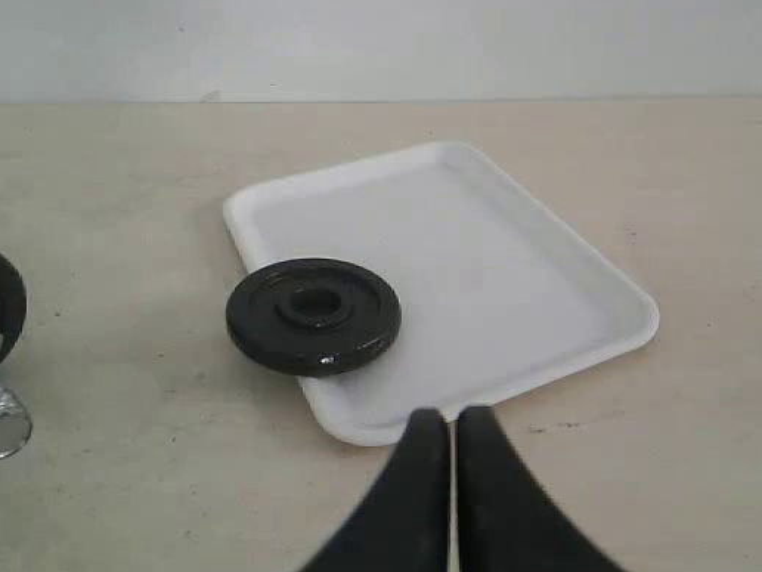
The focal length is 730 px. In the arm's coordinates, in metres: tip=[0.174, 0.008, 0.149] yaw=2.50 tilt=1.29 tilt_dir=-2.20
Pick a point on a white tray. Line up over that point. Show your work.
White tray: pixel (513, 303)
Where the gripper would land: below the image
Error right in the image ~ 0.035 m
Error up in the image ~ 0.254 m
Image right, in the arm's axes = (cos(yaw), sin(yaw)) = (cos(2.50), sin(2.50)) = (-0.801, 0.598)
Image up, in the arm's axes = (-sin(yaw), cos(yaw)) = (-0.598, -0.801)
Move = error right * image right + error up * image up = 0.035 * (-0.801, 0.598) + 0.254 * (-0.598, -0.801) = (-0.180, -0.183) m
New position = tip + move = (0.174, 0.008) + (-0.180, -0.183) = (-0.006, -0.175) m
Length of the move = sqrt((-0.180)**2 + (-0.183)**2) = 0.257 m
Lined up to begin with (within 0.02 m)? 0.257 >= 0.02, so no
